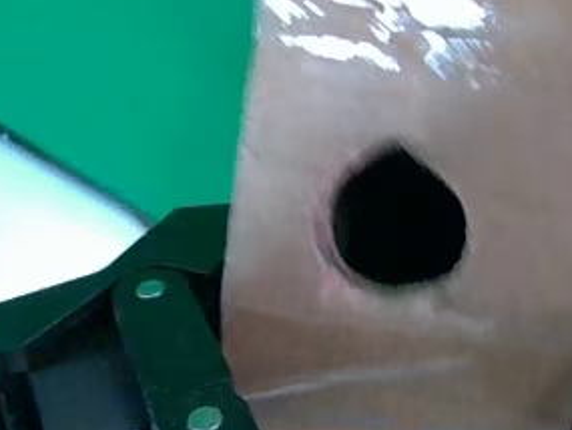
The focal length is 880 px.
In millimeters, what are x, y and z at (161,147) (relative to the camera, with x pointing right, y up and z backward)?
(-56, 31, -409)

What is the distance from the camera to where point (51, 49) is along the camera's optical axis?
398 mm

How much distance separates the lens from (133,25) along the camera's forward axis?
1.254 ft

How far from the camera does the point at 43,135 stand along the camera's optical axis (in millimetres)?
421

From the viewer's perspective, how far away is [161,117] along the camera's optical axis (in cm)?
40.2

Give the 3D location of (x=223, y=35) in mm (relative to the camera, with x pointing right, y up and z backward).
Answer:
(-26, 77, -374)

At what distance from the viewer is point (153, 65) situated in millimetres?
389

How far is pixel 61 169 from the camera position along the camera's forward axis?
0.430 meters

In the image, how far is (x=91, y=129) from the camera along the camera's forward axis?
0.414 meters

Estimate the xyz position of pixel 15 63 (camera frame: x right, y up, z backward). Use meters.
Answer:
(-0.121, 0.069, -0.406)

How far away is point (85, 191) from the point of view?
1.407 feet

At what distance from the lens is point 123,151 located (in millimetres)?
415
